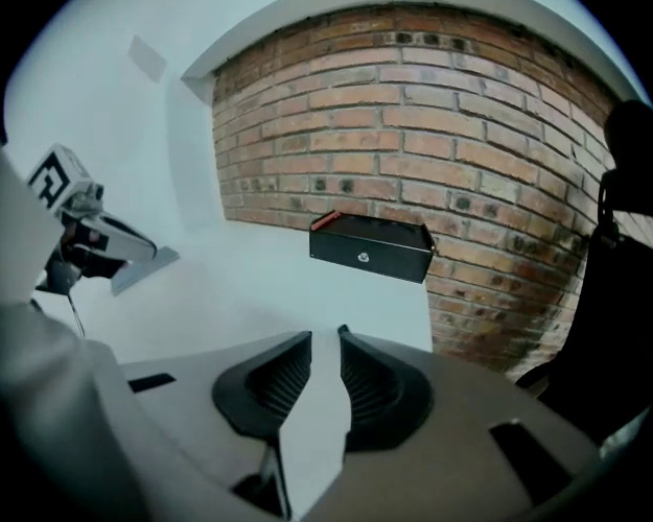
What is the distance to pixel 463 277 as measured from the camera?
0.360 meters

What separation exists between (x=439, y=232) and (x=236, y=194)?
0.713 meters

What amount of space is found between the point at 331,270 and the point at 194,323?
0.254 metres

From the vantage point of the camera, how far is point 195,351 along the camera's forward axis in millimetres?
152

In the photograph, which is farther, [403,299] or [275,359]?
[403,299]

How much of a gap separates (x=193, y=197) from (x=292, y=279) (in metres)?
0.612

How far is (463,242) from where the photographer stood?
326 millimetres

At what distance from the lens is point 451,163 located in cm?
26.4

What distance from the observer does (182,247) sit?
402mm

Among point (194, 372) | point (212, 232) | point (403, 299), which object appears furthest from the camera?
point (212, 232)

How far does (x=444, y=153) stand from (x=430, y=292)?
0.375 m

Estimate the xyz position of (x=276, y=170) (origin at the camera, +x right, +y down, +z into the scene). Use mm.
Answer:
(-160, -288, 449)

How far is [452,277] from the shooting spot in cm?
37.4

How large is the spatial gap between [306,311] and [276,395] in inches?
6.18

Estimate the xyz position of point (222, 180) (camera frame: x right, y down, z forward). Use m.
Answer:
(-0.452, -0.349, 0.564)

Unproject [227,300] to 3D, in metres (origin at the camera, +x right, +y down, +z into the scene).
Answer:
(-0.165, 0.066, 0.235)

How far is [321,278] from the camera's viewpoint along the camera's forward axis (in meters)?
0.294

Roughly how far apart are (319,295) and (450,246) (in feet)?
1.168

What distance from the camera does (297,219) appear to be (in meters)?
0.501

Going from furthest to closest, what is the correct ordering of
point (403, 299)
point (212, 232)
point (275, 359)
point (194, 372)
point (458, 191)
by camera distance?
point (212, 232) > point (458, 191) > point (403, 299) > point (194, 372) > point (275, 359)

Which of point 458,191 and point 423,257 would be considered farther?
point 458,191

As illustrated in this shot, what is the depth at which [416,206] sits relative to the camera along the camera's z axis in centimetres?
34.2

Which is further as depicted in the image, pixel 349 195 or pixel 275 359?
pixel 349 195
